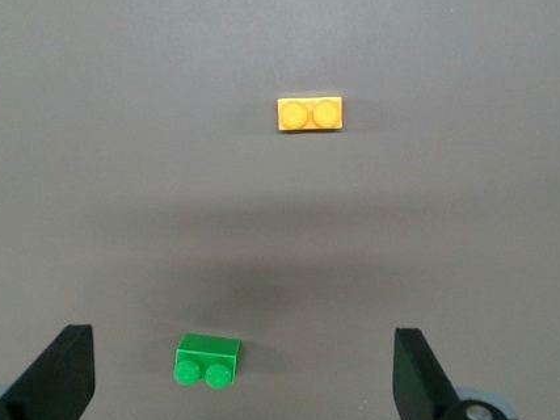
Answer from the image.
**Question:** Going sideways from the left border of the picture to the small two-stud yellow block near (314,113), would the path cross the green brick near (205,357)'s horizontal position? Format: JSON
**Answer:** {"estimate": "yes"}

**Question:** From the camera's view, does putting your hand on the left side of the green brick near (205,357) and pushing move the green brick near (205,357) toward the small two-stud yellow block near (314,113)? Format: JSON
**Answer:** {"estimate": "yes"}

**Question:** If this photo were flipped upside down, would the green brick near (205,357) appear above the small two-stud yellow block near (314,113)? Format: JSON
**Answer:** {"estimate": "yes"}

